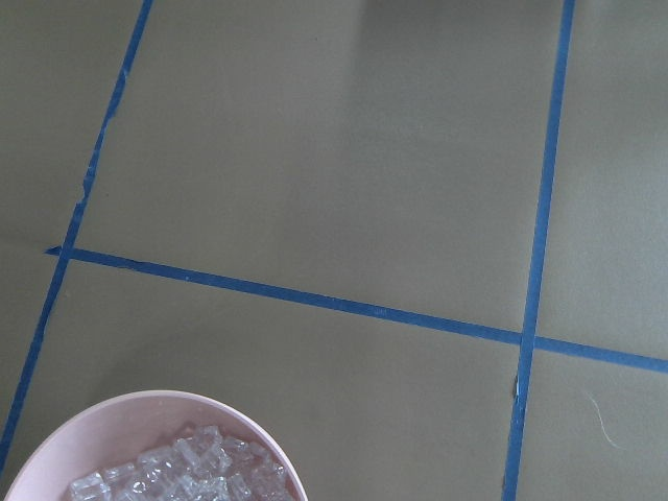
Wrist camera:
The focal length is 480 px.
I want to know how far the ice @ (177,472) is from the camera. 0.345 m
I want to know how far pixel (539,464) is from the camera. 0.372 m
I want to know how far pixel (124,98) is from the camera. 0.456 m
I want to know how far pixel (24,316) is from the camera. 0.417 m
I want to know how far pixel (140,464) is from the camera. 0.356 m
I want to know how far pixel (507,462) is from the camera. 0.373 m
